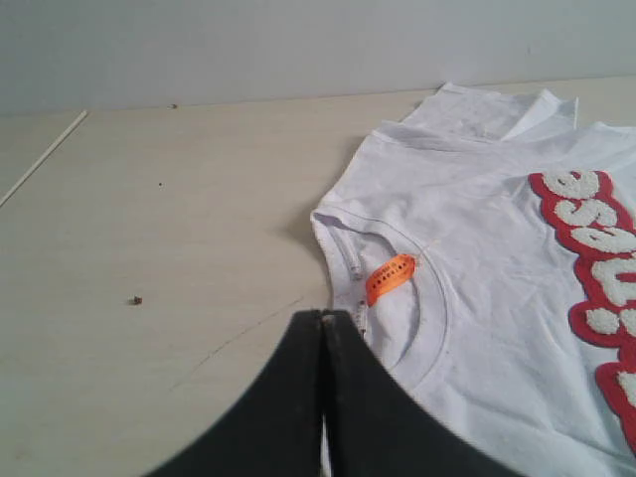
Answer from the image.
Prompt: How far is it from the spot at pixel [68, 448] over to the spot at pixel [422, 102]? Use cm. Answer in JSON.
Response: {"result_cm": 52.4}

Prompt: Using depth, how far is the spot at pixel [35, 229] from the spot at pixel [417, 440]? Use cm. Answer in JSON.
Response: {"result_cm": 48.9}

Prompt: What's nearer the camera in this picture, the spot at pixel [478, 338] or the spot at pixel [491, 442]? Answer in JSON.
Response: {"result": "spot at pixel [491, 442]"}

Prompt: i need the depth for the spot at pixel [68, 448]
Use cm. Answer in JSON.
Response: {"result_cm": 28.4}

